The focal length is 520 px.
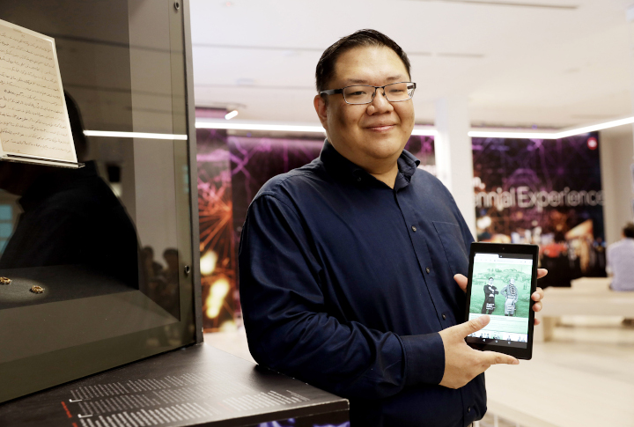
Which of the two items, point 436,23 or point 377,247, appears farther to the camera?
point 436,23

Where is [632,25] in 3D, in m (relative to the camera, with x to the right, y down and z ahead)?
(2.58, -1.54, 4.28)

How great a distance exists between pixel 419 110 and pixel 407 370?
23.1 feet

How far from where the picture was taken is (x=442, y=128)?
265 inches

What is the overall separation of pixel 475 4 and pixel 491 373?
9.00ft

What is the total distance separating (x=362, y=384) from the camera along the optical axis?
941 millimetres

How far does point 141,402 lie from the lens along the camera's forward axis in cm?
58

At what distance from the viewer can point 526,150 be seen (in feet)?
31.1

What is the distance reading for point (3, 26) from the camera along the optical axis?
67cm

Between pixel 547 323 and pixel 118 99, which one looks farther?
pixel 547 323

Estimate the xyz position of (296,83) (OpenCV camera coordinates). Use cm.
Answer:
(-24, -149, 600)

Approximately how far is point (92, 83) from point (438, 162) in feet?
20.6

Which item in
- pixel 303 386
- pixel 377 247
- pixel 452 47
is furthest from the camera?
pixel 452 47

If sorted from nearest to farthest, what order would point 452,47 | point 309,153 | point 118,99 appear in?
1. point 118,99
2. point 452,47
3. point 309,153

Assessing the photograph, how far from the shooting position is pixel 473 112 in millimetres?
8102

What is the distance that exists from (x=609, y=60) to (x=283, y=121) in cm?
436

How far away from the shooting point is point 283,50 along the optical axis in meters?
4.93

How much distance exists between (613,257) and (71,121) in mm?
6879

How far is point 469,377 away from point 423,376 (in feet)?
0.37

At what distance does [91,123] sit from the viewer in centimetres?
77

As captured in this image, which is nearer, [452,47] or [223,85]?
[452,47]

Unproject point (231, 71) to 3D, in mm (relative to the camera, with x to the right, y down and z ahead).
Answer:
(-900, -1486, 5500)

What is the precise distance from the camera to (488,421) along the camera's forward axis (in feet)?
11.0
